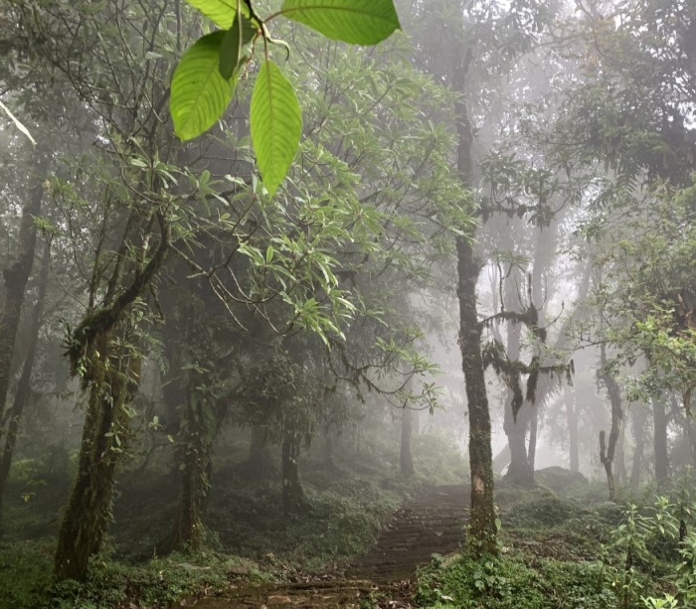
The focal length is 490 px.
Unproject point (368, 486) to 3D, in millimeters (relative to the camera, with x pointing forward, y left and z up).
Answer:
(14586, -613, -5438)

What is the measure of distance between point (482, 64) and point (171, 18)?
916 cm

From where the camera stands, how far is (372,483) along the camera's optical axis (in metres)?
14.9

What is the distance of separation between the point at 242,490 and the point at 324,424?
261cm

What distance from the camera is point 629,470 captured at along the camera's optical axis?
24.9 meters

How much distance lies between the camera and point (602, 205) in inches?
435

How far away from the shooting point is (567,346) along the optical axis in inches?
776

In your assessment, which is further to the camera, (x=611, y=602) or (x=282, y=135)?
(x=611, y=602)

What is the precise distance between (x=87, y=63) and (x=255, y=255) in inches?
148

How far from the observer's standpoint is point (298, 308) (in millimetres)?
4087

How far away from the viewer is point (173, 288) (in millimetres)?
8481

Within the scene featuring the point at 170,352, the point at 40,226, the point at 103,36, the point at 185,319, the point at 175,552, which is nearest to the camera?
the point at 40,226

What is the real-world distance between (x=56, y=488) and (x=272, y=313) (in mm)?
6399

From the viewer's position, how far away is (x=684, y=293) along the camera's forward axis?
27.6 feet

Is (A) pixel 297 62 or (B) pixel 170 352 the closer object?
(A) pixel 297 62

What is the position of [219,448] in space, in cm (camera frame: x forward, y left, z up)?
(1363, 356, -400)

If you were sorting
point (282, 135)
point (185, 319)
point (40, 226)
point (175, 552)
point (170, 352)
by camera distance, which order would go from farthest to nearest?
point (170, 352) → point (185, 319) → point (175, 552) → point (40, 226) → point (282, 135)

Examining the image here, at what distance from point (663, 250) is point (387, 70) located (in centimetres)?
587

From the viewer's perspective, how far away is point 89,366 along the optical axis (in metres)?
5.09

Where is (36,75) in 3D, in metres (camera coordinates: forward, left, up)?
(5.89, 3.67, 2.70)

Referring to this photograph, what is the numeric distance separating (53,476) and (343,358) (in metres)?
7.81

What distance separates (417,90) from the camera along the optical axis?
6300 millimetres

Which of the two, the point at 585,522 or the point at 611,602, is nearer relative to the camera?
the point at 611,602
